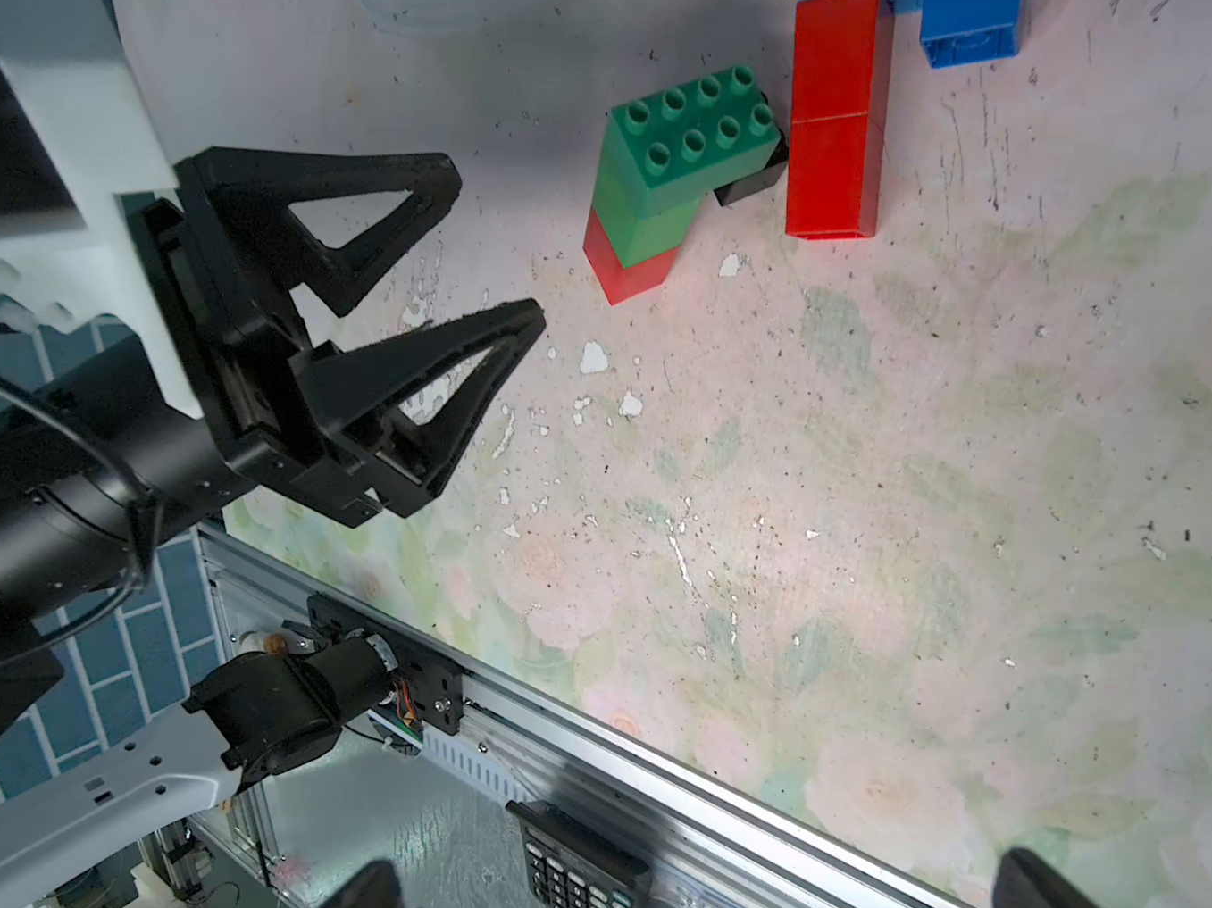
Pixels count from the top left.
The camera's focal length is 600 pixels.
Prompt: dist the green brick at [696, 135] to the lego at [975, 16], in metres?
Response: Best guess: 0.103 metres.

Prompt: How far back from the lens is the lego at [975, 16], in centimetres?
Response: Maybe 21.2 centimetres.

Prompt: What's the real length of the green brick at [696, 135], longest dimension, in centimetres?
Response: About 6.7 centimetres, I think.

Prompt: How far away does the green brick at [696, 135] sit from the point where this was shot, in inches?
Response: 9.3 inches.

